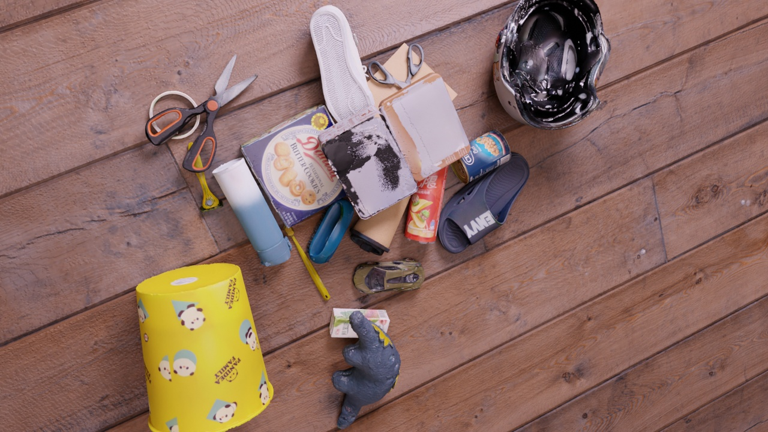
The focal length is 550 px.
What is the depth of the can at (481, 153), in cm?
116.1
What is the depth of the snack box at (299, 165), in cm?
107.5
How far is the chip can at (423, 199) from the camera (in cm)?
114.9
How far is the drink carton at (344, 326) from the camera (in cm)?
119.1
